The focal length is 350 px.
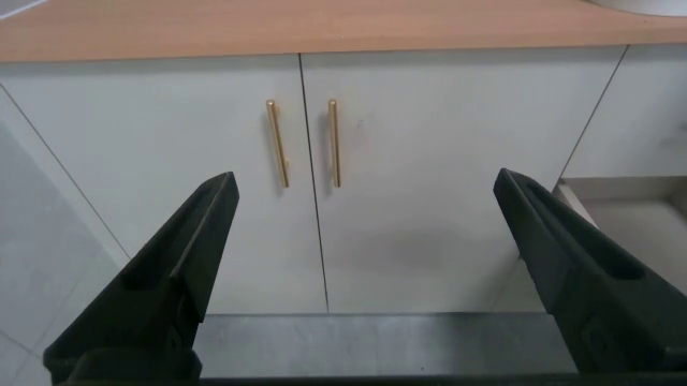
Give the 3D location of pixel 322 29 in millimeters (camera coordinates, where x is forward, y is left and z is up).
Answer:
(395, 21, 187)

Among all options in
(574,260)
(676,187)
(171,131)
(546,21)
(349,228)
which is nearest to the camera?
(574,260)

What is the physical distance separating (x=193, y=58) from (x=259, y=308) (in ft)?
1.948

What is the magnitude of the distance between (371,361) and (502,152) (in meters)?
0.607

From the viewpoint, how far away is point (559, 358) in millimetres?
849

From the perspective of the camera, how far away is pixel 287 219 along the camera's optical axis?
60.5 centimetres

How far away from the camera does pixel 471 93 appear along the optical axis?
0.442 m

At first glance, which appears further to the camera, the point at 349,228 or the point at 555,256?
the point at 349,228

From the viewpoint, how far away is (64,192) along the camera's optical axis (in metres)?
0.557

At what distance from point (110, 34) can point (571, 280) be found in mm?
498

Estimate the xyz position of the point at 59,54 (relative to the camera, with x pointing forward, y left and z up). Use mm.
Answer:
(398, 322, 161)

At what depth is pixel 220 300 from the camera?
2.594 ft

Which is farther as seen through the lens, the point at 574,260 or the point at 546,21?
the point at 546,21

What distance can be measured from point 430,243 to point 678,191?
54.0 centimetres

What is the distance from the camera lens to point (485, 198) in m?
0.580

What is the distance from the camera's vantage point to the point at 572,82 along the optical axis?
433 mm

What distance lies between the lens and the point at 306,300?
0.801m

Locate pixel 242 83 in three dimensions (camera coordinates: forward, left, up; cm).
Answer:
(42.6, 12.0, 13.6)

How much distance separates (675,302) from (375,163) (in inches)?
17.99

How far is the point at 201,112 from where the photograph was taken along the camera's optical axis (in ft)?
1.493

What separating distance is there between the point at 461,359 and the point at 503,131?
24.49 inches

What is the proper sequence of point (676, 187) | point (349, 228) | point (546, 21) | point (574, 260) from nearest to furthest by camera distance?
point (574, 260)
point (546, 21)
point (349, 228)
point (676, 187)

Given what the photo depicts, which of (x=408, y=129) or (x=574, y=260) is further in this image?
(x=408, y=129)
